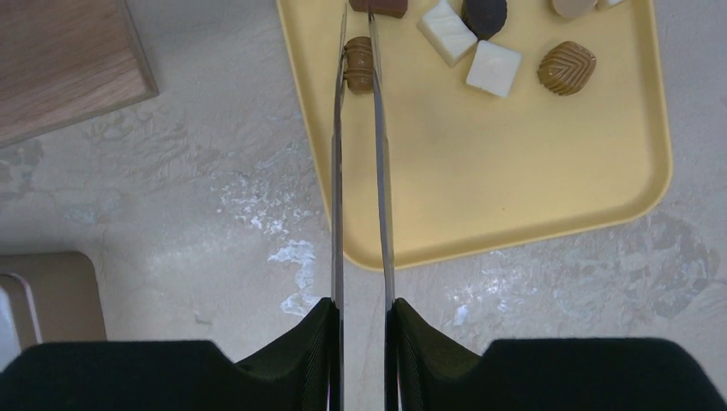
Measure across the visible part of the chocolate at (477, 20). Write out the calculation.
Actual span: about 2.5 cm
Endpoints: (463, 20), (505, 20)
Span in pixels = 505 - 463 = 42 px
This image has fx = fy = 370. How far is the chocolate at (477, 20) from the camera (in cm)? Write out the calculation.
Depth = focal length * actual span / span in pixels = 370 * 2.5 / 42 = 22.0 cm
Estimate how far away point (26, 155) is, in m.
0.263
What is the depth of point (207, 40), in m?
0.247
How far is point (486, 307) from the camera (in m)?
0.263
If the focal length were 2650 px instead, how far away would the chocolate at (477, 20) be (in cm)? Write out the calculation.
Depth = focal length * actual span / span in pixels = 2650 * 2.5 / 42 = 157.7 cm
